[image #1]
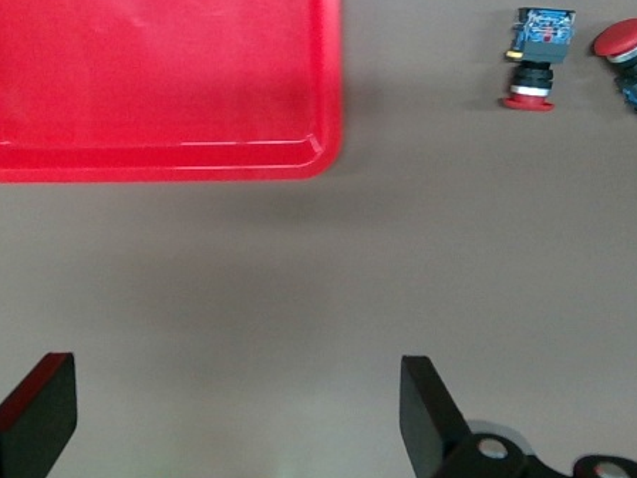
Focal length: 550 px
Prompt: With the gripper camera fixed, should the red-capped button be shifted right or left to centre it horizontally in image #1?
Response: left

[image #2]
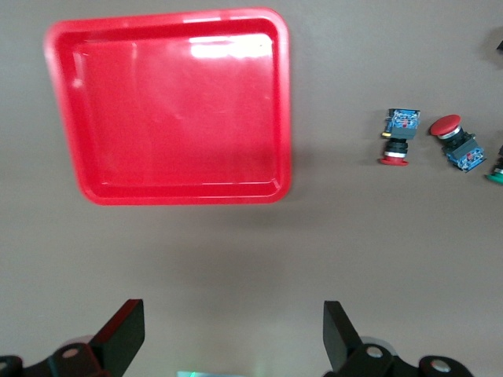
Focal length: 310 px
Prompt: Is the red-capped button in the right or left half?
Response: right

